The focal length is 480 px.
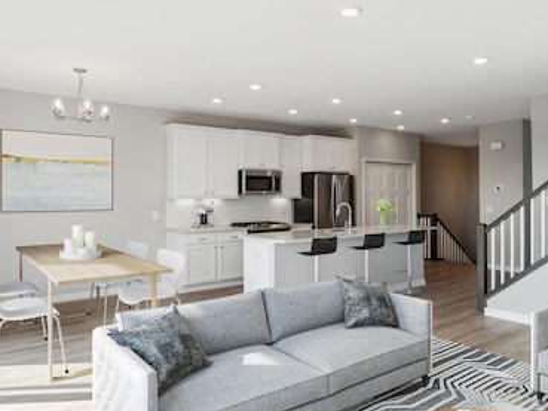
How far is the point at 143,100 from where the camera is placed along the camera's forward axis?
688cm

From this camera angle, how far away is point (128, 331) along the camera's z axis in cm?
284

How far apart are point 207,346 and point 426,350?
5.24ft

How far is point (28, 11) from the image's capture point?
3672 millimetres

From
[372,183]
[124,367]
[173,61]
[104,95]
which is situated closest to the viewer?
[124,367]

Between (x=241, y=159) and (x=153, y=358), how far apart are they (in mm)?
5501

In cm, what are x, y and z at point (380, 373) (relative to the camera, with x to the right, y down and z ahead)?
(73, 112, 316)

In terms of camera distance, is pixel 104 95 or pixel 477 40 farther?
pixel 104 95

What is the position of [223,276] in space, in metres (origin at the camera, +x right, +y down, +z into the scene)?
(-0.74, 1.09, 7.52)

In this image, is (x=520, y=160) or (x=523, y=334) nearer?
(x=523, y=334)

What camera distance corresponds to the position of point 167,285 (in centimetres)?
494

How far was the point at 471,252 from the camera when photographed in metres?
11.2

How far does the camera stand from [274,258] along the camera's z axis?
18.7 feet

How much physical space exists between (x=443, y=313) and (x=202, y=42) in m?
4.05

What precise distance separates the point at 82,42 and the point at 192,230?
3.56 metres

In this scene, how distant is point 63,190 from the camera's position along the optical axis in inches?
267

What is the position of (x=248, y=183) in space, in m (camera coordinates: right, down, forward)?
(-0.39, -0.38, 8.04)

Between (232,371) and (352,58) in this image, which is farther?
(352,58)

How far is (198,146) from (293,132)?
82.7 inches

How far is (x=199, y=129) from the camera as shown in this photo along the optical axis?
752 cm

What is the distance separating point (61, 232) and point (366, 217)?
523cm

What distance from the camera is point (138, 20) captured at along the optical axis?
149 inches

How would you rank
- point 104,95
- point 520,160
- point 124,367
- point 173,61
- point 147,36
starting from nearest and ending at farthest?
point 124,367
point 147,36
point 173,61
point 104,95
point 520,160
